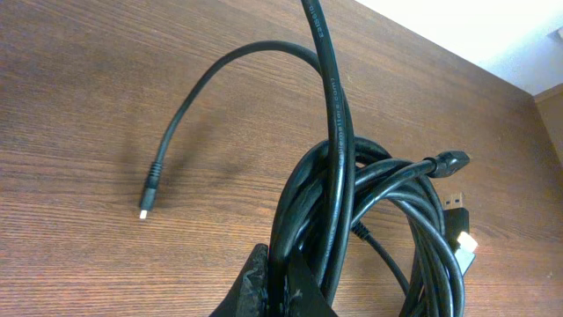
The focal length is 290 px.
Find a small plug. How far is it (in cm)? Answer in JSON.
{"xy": [153, 179], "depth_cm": 25.4}
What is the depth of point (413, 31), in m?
0.606
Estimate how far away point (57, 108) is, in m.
0.241
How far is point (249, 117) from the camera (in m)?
0.330
